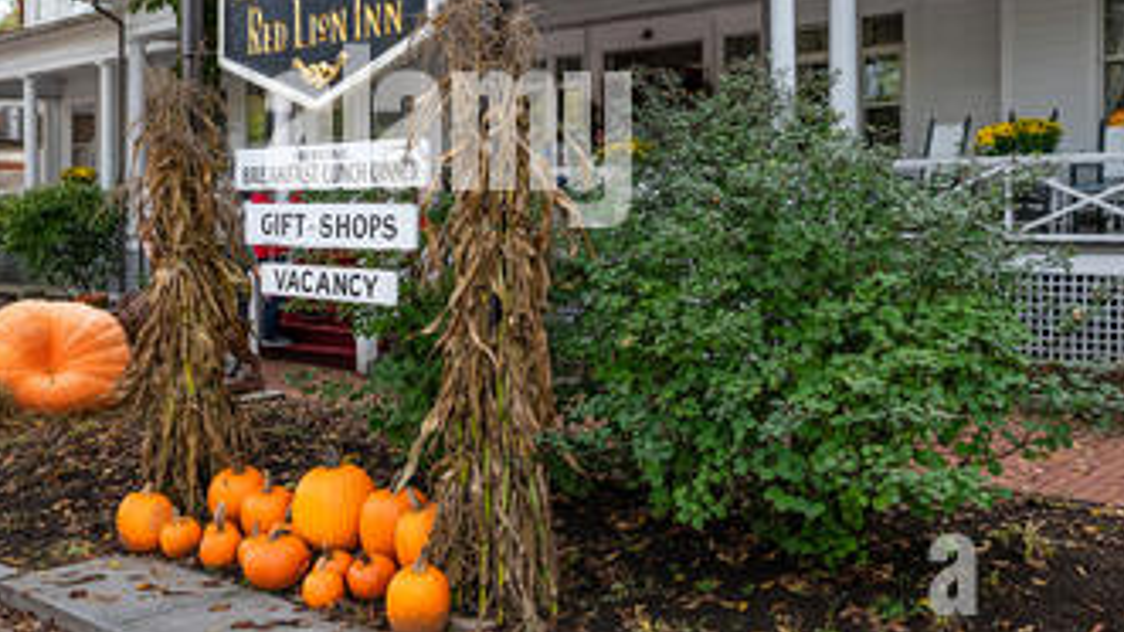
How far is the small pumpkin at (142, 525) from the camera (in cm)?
483.6
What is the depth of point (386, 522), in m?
4.19
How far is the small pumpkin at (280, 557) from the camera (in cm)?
428.5
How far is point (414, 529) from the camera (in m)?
3.98
